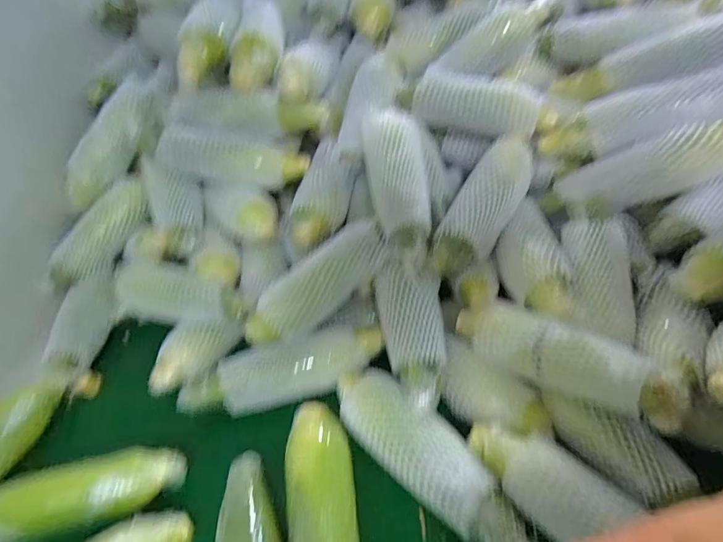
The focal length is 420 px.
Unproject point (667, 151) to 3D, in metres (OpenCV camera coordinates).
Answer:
(0.368, -0.144, 0.503)

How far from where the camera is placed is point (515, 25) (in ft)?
2.08

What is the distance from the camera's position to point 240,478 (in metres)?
0.43

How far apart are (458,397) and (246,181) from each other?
413mm

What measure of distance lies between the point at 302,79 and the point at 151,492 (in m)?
0.55

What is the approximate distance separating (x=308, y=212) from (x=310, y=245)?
1.74 inches

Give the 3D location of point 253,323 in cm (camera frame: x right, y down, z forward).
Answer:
(-13.5, 6.6, 52.2)

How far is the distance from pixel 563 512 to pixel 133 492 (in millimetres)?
412

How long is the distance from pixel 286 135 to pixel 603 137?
441 mm

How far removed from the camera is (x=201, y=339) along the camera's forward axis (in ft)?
1.78

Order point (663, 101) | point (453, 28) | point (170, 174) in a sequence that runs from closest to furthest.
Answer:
point (663, 101) → point (170, 174) → point (453, 28)

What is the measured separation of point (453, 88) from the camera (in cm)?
59.6

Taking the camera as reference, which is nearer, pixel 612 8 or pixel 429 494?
pixel 429 494

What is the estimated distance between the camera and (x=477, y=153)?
0.64 m

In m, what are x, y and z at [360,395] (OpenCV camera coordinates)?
(-0.001, 0.138, 0.465)

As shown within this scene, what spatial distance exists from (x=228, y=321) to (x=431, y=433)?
28.5cm

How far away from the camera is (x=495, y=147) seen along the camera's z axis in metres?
0.58

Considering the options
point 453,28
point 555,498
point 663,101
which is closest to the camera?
point 555,498

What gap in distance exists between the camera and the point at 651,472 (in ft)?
1.31

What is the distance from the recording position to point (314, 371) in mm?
521

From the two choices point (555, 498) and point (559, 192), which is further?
point (559, 192)

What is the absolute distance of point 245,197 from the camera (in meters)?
0.61
